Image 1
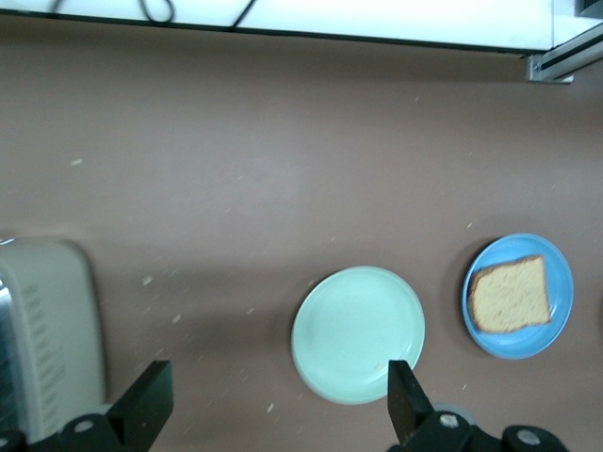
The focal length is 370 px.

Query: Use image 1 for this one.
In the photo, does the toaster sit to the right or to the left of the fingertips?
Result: left
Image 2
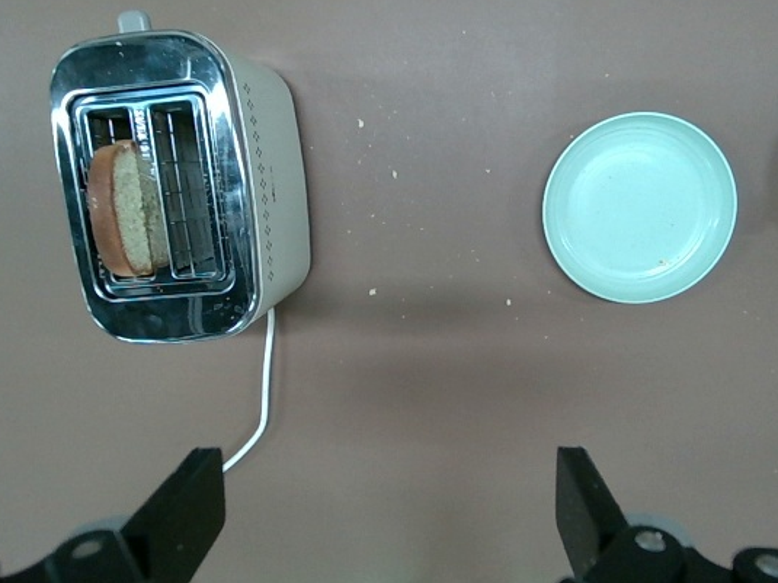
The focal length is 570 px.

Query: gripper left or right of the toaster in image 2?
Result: right
